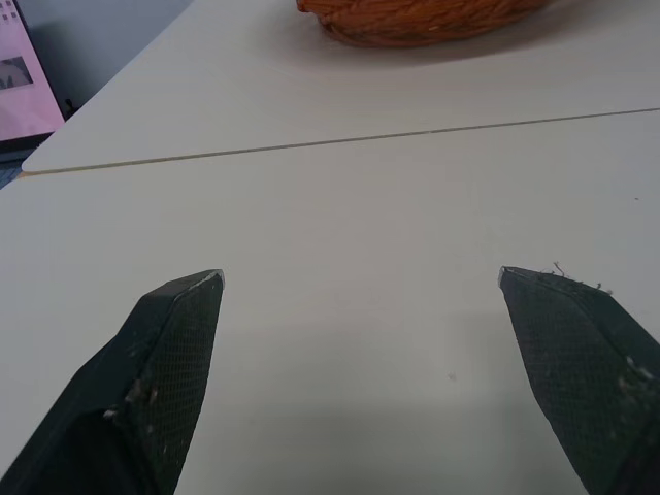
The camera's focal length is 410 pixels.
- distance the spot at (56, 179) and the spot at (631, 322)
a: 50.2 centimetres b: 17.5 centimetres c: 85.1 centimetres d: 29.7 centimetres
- d: 29.7 centimetres
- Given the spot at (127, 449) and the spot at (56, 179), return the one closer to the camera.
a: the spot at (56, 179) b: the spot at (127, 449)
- b: the spot at (127, 449)
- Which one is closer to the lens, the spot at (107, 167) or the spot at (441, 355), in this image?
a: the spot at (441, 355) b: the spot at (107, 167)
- a: the spot at (441, 355)
